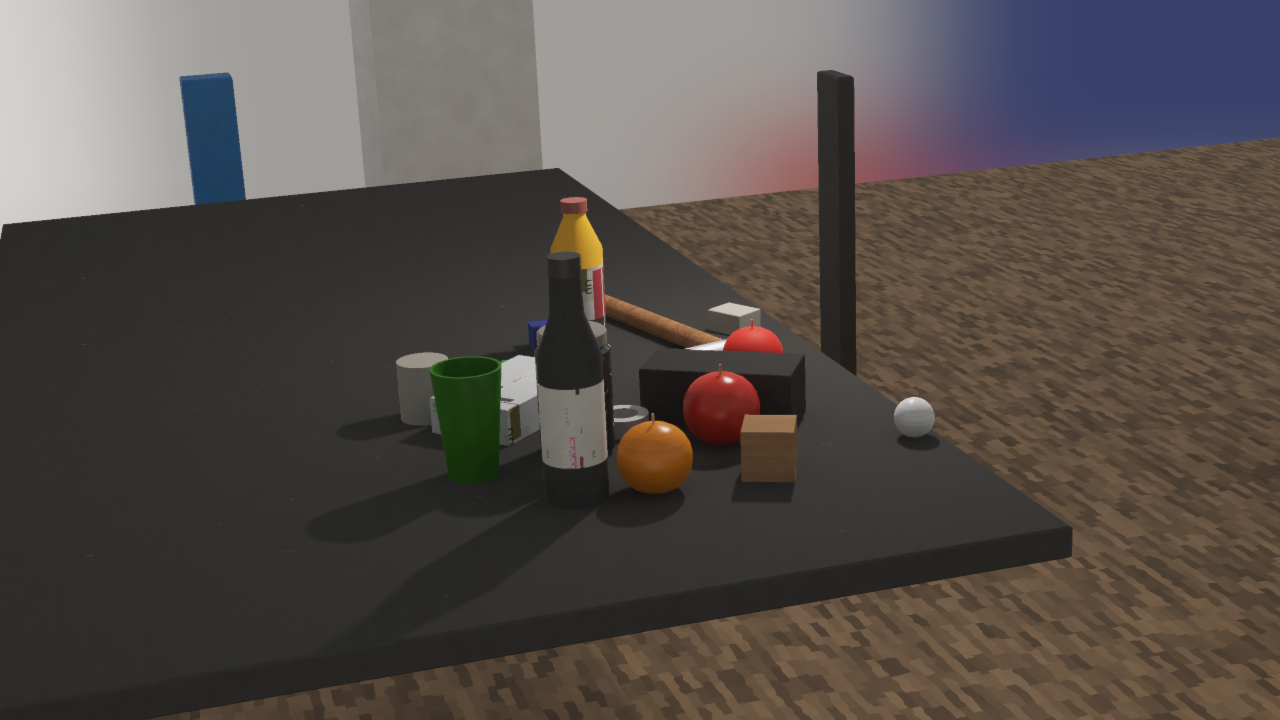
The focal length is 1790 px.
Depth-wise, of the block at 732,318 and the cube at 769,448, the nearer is the cube.
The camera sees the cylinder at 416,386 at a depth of 186 centimeters.
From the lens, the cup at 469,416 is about 168 centimeters away.
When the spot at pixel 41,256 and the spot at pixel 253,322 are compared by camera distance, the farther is the spot at pixel 41,256.
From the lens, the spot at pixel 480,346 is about 214 centimeters away.
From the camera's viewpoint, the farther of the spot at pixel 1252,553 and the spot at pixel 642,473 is the spot at pixel 1252,553.
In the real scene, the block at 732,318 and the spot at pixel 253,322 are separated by 62 centimeters, point to point.
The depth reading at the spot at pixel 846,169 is 381 centimeters.
